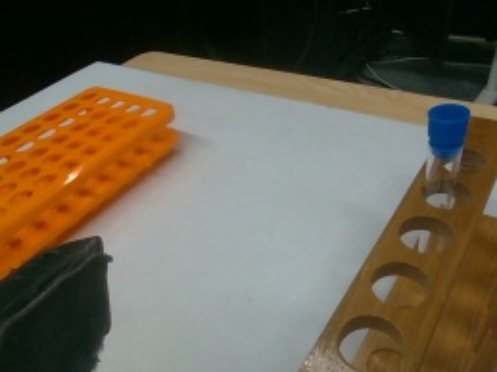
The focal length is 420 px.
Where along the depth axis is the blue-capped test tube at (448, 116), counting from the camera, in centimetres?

17.0

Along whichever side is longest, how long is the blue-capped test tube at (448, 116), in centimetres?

4.7

